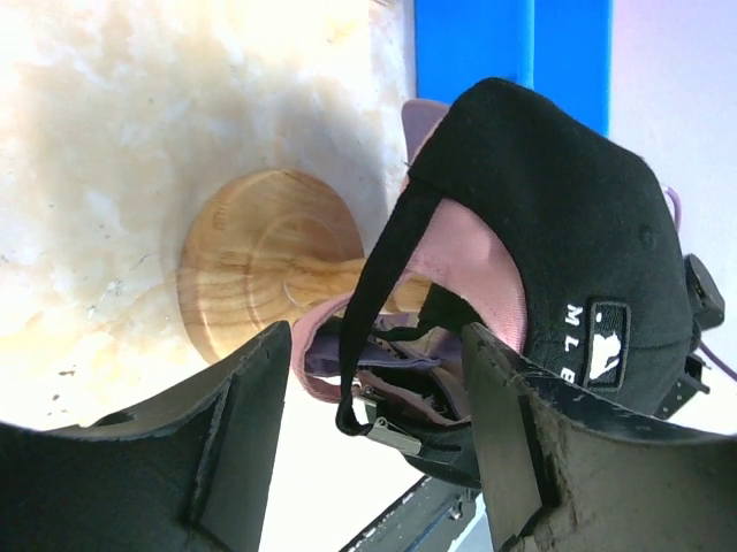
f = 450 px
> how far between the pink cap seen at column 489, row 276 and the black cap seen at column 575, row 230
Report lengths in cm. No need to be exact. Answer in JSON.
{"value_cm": 3}
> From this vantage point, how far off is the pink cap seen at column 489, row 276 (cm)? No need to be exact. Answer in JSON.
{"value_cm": 15}
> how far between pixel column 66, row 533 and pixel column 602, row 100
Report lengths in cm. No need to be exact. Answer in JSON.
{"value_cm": 67}
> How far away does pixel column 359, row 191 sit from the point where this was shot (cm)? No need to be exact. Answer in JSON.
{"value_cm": 39}
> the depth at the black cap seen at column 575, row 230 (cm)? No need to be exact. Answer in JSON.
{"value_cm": 15}
